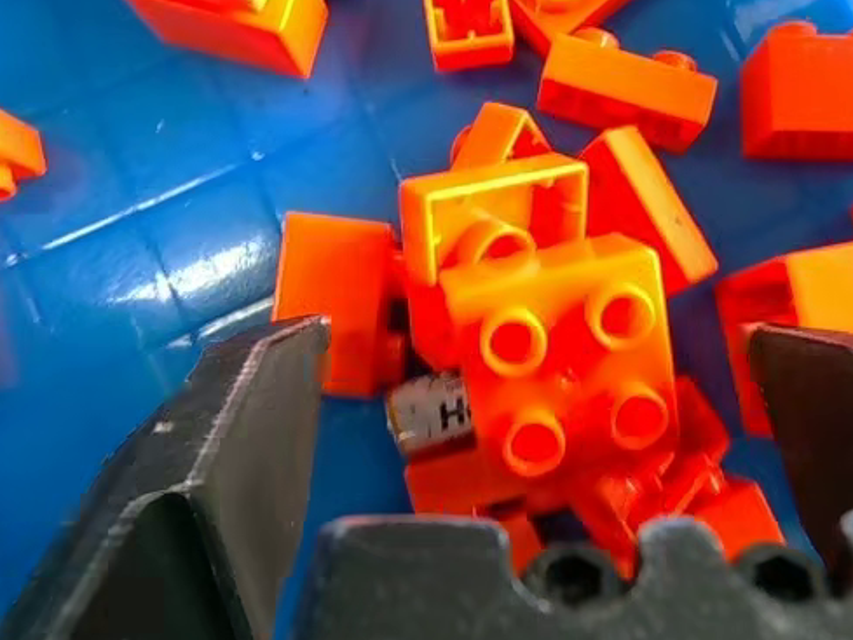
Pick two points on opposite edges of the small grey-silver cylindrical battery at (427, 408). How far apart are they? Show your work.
Real size ≈ 1.4 cm
Opposite edges: (423, 375), (435, 455)
Size in pixels = sqrt((435 - 423)^2 + (455 - 375)^2) = 81 px
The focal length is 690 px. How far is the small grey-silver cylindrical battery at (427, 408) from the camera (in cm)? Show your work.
Distance from the camera = focal length * real size / size in pixels = 690 * 1.4 / 81 = 11.9 cm
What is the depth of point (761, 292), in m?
0.118
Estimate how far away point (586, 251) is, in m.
0.104
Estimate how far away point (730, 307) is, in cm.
13.0
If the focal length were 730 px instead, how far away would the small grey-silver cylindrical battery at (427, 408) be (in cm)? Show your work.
Distance from the camera = focal length * real size / size in pixels = 730 * 1.4 / 81 = 12.6 cm
